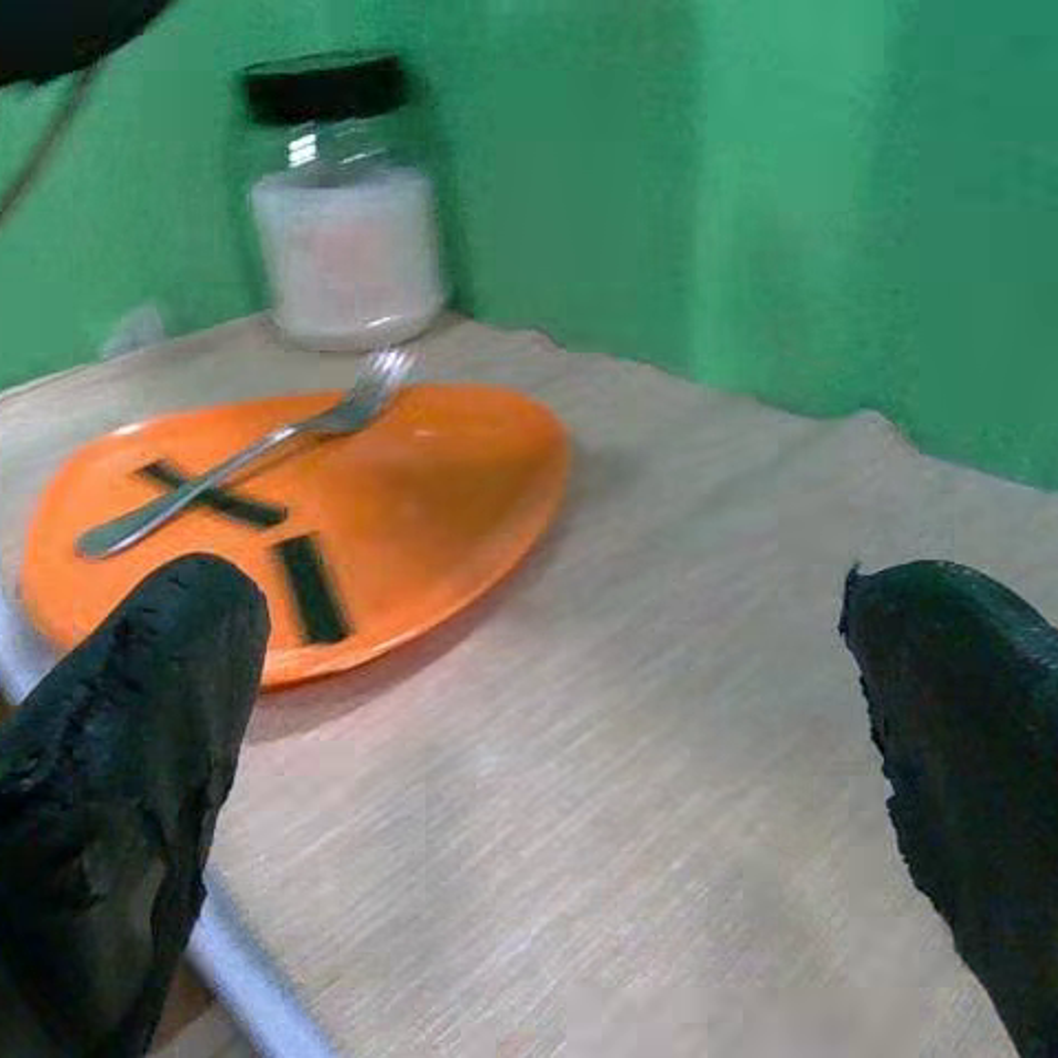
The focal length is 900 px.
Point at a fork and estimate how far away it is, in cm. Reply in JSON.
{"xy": [386, 369], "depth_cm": 44.9}
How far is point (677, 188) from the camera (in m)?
0.431
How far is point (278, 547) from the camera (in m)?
0.359
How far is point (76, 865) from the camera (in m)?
0.061
